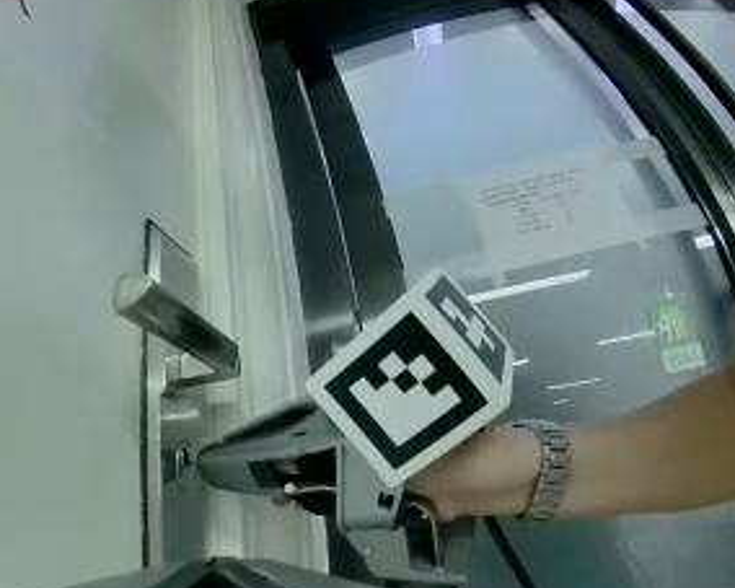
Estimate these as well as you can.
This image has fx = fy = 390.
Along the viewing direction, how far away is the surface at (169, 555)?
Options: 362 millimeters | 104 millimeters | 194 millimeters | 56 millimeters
194 millimeters

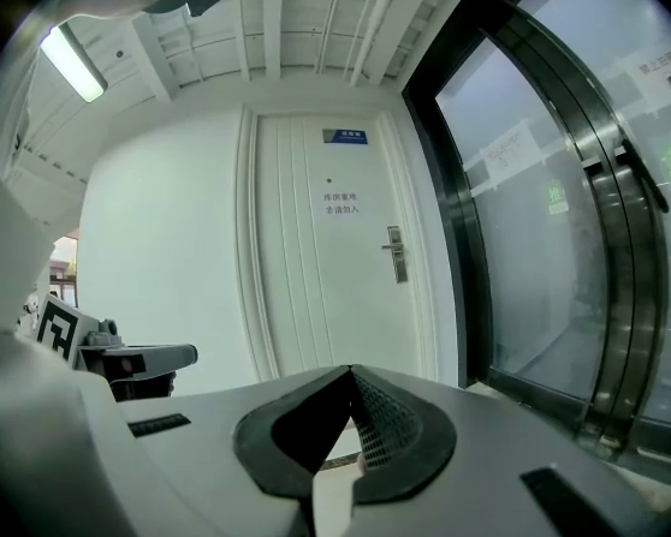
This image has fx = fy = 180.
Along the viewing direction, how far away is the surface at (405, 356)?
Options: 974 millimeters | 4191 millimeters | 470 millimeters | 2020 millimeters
974 millimeters

